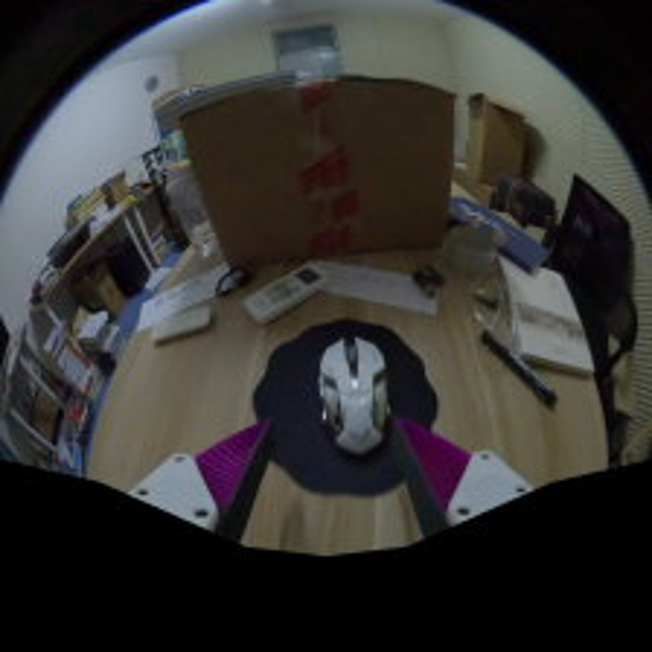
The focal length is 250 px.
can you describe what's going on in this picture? a gripper with purple-lined fingers is reaching over a wooden table in a cluttered room. there's a white computer mouse between its fingers, with a remote, papers, a pen and a big cardboard box further back. shelves of books and odds and ends are off to the left, and a dark monitor is on the right.
Estimate the camera's range to the wooden table @ (205,394). (in mm) ~287 mm
Camera distance of the spot at (362,213), in mm? ~385 mm
How far away does the large cardboard box @ (321,161) sit from the point where this was shot, in mm? ~312 mm
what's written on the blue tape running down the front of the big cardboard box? the tape markings on that box are red, not blue, and any writing is too blurry to read.
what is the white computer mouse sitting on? a dark mat with a wavy edge
